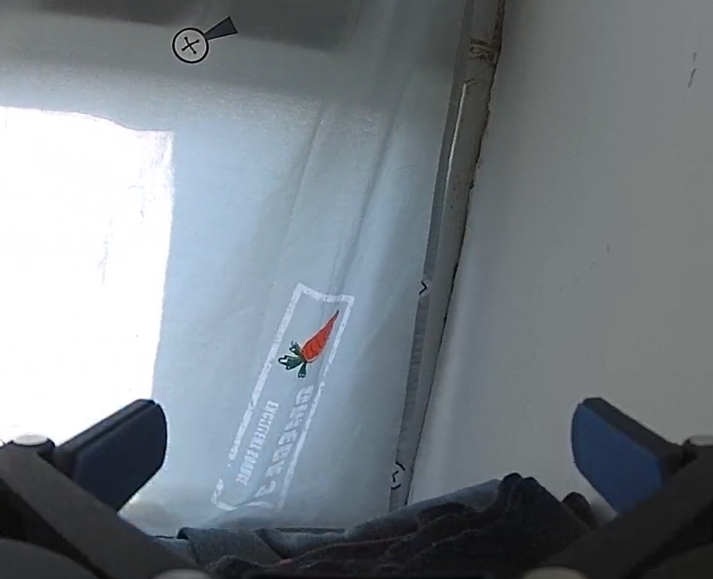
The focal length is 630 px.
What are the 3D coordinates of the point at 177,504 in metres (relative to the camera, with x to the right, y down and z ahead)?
(-0.166, 0.201, 0.552)

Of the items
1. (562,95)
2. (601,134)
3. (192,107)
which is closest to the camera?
(601,134)

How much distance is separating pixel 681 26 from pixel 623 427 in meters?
0.27

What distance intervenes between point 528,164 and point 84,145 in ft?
1.14

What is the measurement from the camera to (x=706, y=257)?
26.5 cm

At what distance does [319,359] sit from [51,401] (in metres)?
0.25

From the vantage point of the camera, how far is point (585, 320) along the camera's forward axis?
36.0 centimetres

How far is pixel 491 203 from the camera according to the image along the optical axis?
50.4 cm

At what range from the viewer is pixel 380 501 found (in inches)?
23.56

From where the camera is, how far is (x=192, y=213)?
504 millimetres

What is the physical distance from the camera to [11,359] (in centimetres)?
50.9

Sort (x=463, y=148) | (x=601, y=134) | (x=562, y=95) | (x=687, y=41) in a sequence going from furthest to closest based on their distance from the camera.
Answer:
(x=463, y=148) > (x=562, y=95) > (x=601, y=134) > (x=687, y=41)

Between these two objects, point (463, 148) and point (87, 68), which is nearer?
point (87, 68)

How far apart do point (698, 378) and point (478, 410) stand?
0.24 meters

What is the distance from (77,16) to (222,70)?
12.8 centimetres

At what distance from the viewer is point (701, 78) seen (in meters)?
0.27

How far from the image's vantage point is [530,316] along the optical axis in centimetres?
42.7

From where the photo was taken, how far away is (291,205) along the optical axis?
516 mm

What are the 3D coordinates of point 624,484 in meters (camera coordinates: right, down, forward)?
(0.047, 0.035, 0.101)

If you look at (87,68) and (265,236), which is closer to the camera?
(87,68)

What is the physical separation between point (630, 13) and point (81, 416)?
542 mm

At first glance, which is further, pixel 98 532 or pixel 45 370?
pixel 45 370

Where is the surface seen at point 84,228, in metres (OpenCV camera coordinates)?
(-0.225, -0.048, 0.490)
